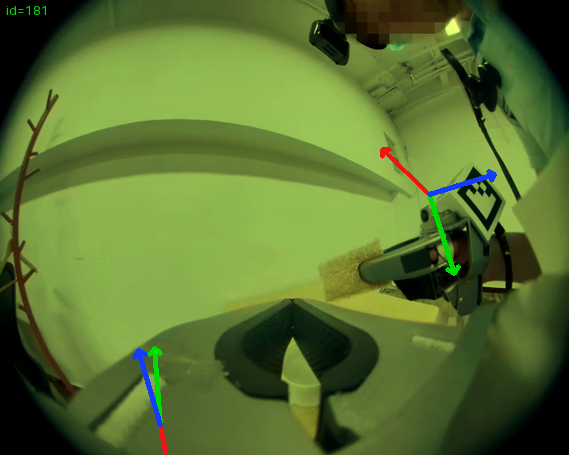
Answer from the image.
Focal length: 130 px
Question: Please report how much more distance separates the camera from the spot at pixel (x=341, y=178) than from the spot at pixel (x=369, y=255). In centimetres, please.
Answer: 77.5

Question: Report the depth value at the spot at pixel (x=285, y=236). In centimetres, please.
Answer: 69.4

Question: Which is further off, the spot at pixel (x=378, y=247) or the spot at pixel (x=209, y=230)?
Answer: spot at pixel (x=209, y=230)

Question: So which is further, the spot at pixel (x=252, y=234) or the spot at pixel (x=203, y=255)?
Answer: spot at pixel (x=252, y=234)

